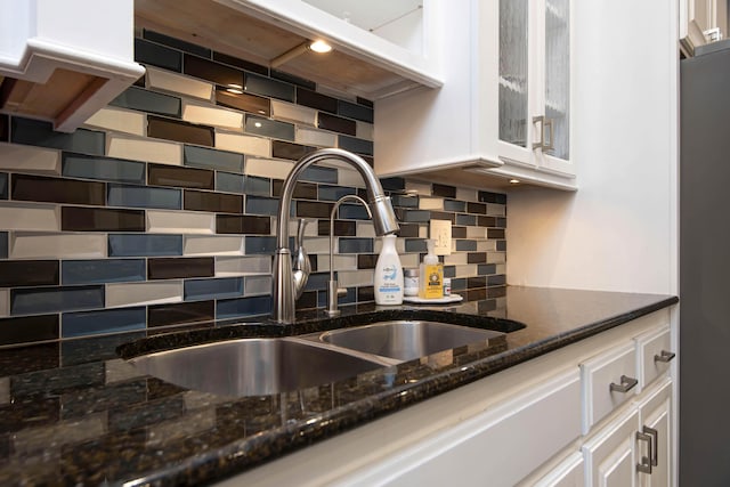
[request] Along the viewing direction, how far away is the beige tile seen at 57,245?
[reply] I'd estimate 92.8cm.
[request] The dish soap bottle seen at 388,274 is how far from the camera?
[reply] The depth is 134.7cm.
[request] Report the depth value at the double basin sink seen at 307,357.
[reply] Somewhere near 103.2cm.
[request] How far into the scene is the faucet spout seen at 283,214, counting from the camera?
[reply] 111.9cm or so.
